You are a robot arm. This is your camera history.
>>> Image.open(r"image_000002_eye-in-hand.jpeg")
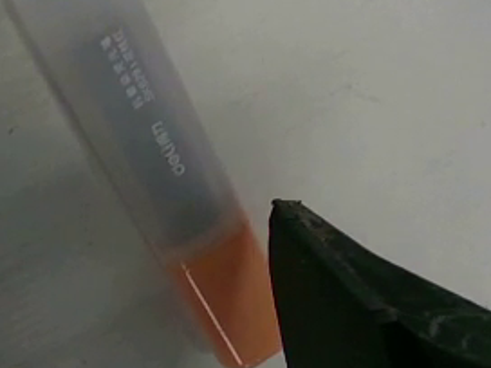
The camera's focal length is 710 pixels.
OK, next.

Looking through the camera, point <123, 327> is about 18.6 cm away.
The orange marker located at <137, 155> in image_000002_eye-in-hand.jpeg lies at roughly 15.4 cm from the camera.
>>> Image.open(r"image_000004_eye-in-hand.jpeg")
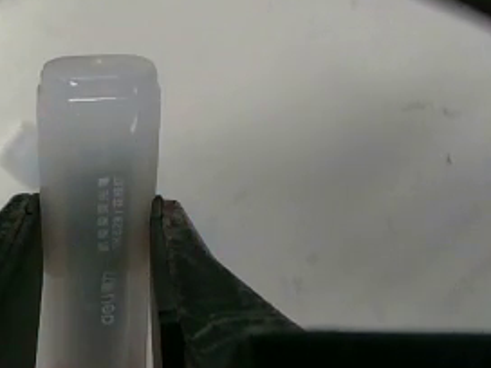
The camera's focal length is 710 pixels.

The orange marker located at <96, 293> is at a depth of 14.0 cm.
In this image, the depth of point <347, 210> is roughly 39.5 cm.
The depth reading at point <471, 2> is 17.7 cm.
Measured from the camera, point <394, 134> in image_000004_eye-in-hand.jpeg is 40.7 cm away.
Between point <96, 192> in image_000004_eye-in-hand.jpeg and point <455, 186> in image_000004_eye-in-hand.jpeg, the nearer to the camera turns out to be point <96, 192> in image_000004_eye-in-hand.jpeg.
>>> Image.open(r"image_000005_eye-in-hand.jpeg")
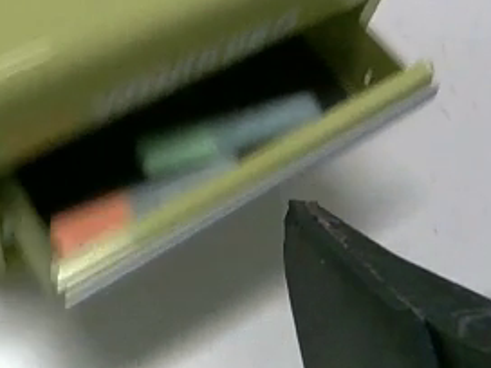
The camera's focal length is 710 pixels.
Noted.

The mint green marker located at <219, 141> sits 41.2 cm from the camera.
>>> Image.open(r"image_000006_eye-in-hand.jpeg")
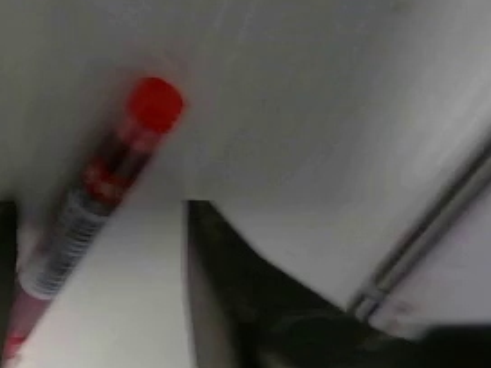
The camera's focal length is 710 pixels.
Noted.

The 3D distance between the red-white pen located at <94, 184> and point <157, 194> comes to 1.7 cm.
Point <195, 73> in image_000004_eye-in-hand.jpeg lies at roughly 35.8 cm from the camera.
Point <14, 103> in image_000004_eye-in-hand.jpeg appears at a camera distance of 32.1 cm.
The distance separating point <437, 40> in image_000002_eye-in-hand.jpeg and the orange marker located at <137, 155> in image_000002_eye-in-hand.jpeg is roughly 9.1 cm.
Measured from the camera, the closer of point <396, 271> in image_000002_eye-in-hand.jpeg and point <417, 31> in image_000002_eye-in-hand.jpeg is point <396, 271> in image_000002_eye-in-hand.jpeg.
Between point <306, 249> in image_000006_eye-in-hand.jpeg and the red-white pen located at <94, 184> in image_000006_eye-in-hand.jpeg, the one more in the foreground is the red-white pen located at <94, 184> in image_000006_eye-in-hand.jpeg.
